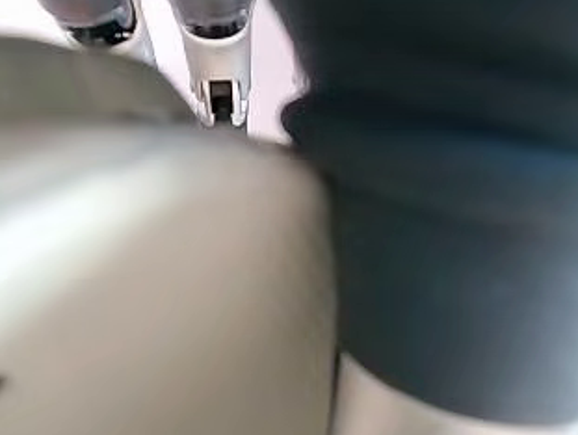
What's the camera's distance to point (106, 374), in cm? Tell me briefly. 6.2 centimeters or so.
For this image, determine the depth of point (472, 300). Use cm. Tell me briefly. Roughly 4.5 centimeters from the viewpoint.
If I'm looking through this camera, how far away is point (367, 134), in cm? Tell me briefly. Roughly 4.7 centimeters from the viewpoint.
